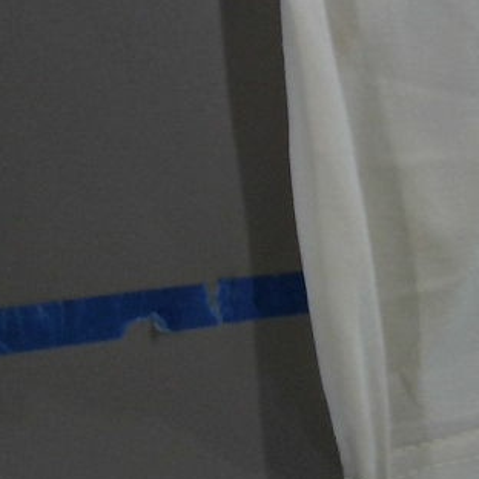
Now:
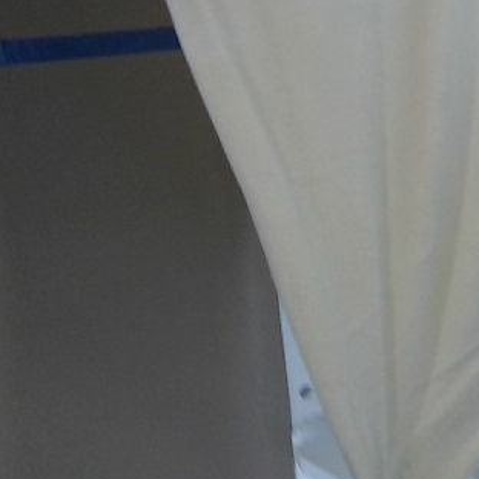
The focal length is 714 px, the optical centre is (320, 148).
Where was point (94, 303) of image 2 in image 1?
out of view
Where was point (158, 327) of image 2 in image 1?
out of view
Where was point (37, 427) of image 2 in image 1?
out of view
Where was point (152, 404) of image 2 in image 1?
out of view
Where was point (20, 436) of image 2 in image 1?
out of view
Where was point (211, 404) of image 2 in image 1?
out of view
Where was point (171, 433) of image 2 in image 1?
out of view
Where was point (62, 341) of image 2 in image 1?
out of view
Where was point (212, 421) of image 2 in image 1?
out of view
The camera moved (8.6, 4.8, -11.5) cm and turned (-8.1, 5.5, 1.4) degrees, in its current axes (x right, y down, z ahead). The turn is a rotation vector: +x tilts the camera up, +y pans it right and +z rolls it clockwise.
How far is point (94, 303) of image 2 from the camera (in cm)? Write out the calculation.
Same point in image 1: out of view, so can't triangulate
Estimated depth ≈ 30.7 cm
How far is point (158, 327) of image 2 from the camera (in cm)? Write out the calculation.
Same point in image 1: out of view, so can't triangulate
Estimated depth ≈ 31.9 cm
